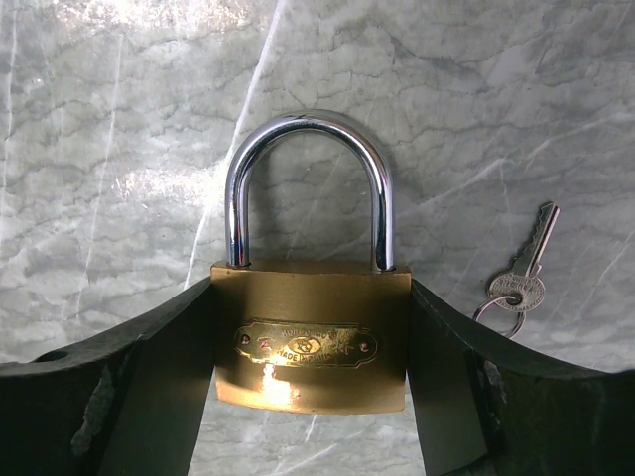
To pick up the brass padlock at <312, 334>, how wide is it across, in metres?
0.061 metres.

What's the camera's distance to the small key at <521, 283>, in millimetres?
146 millimetres.

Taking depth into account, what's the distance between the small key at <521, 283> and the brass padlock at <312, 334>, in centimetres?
8.3 centimetres.

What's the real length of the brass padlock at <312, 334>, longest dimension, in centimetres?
9.6 centimetres.

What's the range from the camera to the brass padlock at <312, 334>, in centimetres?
12.1 centimetres.

